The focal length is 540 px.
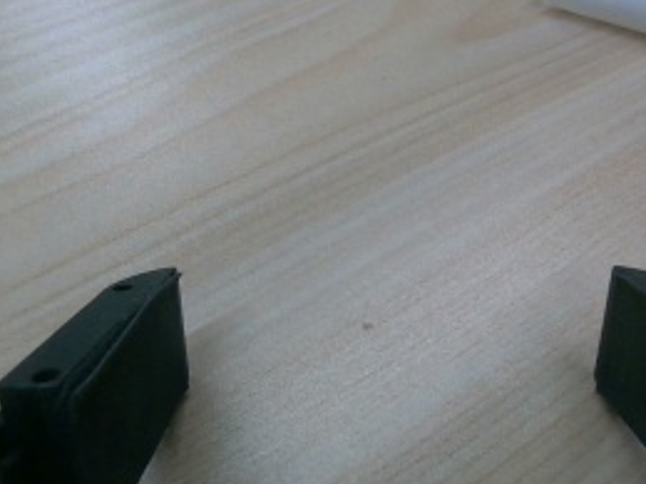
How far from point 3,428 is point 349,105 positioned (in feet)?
0.340

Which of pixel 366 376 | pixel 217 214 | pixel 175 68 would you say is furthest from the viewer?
pixel 175 68

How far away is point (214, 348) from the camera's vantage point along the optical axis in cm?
10.6

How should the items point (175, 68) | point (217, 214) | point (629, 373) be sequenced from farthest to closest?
1. point (175, 68)
2. point (217, 214)
3. point (629, 373)

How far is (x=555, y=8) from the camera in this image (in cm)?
15.6

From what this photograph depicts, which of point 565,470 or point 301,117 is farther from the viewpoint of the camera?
point 301,117

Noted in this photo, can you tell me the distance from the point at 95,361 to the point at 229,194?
0.064 metres

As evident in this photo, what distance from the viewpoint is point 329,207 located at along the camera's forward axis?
122 millimetres

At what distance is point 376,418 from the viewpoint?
0.320ft

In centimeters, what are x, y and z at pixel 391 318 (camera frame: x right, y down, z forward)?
(1.4, 1.6, 10.7)

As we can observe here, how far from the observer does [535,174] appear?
125 millimetres

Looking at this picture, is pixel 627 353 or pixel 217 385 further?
pixel 217 385

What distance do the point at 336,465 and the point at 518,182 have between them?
7.5 cm

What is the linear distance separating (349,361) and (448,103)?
7.3cm

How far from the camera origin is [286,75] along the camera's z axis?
5.68 inches

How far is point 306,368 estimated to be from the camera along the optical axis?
0.103 meters

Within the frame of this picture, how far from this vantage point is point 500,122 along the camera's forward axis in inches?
5.26

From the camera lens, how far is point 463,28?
0.500 ft

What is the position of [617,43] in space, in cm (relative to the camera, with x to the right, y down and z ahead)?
(8.2, -5.5, 14.7)

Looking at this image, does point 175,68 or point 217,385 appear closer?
point 217,385

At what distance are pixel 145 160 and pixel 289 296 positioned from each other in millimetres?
51

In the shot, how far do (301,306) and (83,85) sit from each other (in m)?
0.086

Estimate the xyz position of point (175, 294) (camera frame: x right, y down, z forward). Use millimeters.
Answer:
(-23, 8, 87)
